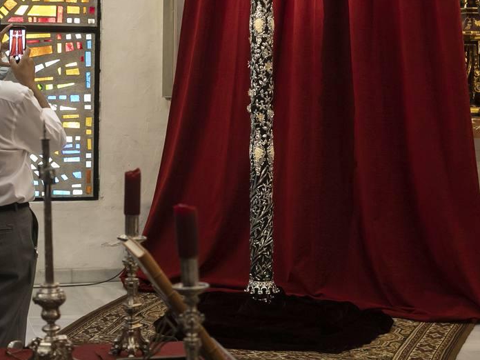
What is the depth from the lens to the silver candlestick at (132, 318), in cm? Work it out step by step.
Edges: (139, 214), (129, 357)
Actual span across the view ~ 33.4 cm
Span in the image = sqrt((139 - 129)**2 + (357 - 214)**2) = 143 px
Focal length ~ 930 px
Depth = focal length * actual span / span in the image = 930 * 33.4 / 143 = 217.2 cm
